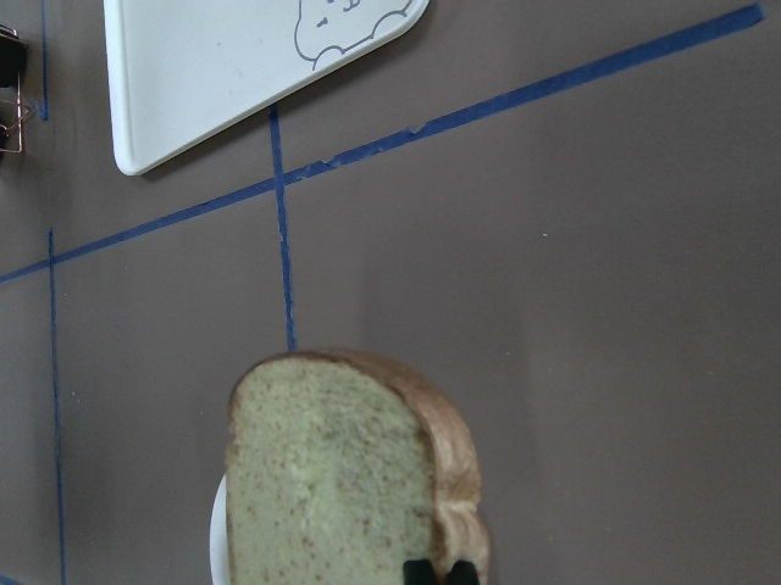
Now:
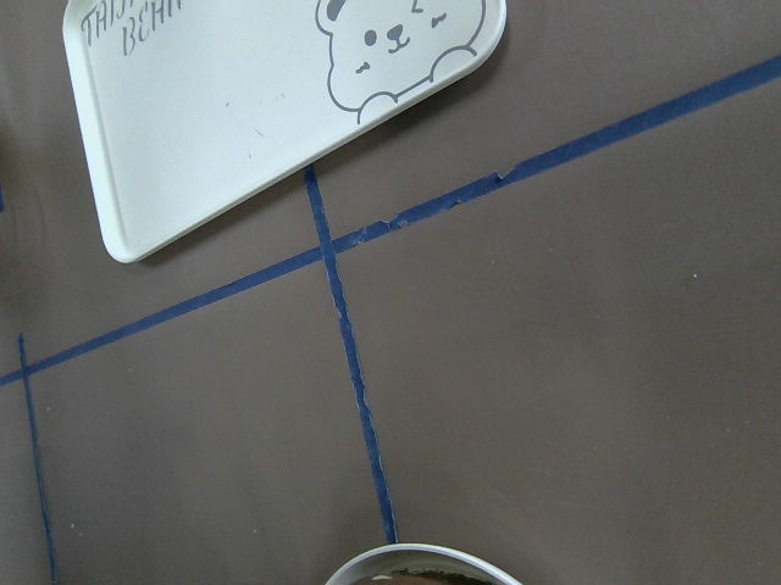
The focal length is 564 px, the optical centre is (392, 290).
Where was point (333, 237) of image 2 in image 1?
[284, 170]
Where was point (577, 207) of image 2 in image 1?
[467, 165]
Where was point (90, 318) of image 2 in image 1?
[102, 221]
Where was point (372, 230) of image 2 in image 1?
[314, 168]
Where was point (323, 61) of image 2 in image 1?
[294, 13]
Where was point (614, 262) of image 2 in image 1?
[487, 216]
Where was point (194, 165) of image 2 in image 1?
[189, 95]
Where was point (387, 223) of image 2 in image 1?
[325, 163]
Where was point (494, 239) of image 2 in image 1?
[402, 186]
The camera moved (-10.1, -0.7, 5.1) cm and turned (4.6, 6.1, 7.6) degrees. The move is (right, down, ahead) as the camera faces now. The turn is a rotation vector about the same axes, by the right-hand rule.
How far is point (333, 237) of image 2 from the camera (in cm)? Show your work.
Match in image 1: (284, 170)
Lens distortion: small
With the camera's turn undone = (284, 170) rotated by (-4.6, -6.1, -7.6) degrees = (210, 233)
Shift in x = 210 − 333 = -123 px
Pixels from centre = 210 − 392 = -182 px
Depth = (focal length × move right − pixels from centre × move ahead) / shift = (564 × (-10.1) − (-182) × 5.1) / (-123) = (-5696.4 − (-928.2)) / (-123) = -4768.2 / (-123) = 38.8 cm
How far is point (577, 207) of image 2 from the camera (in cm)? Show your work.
Match in image 1: (467, 165)
Lens distortion: small
With the camera's turn undone = (467, 165) rotated by (-4.6, -6.1, -7.6) degrees = (392, 208)
Shift in x = 392 − 577 = -185 px
Pixels from centre = 392 − 392 = 0 px
Depth = (focal length × move right − pixels from centre × move ahead) / shift = (564 × (-10.1) − 0 × 5.1) / (-185) = (-5696.4 − 0) / (-185) = -5696.4 / (-185) = 30.8 cm
